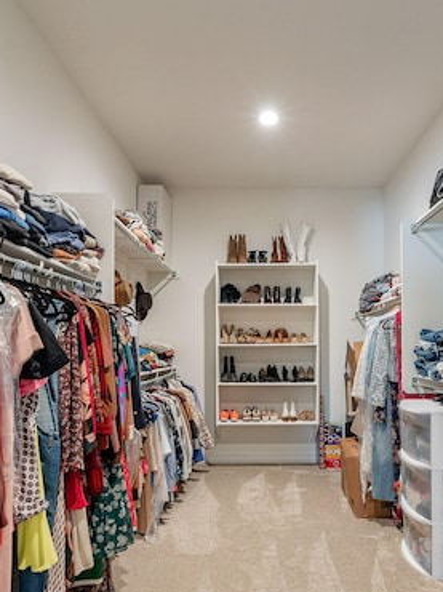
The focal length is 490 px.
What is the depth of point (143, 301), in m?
4.262
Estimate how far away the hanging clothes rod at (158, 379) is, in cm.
373.2
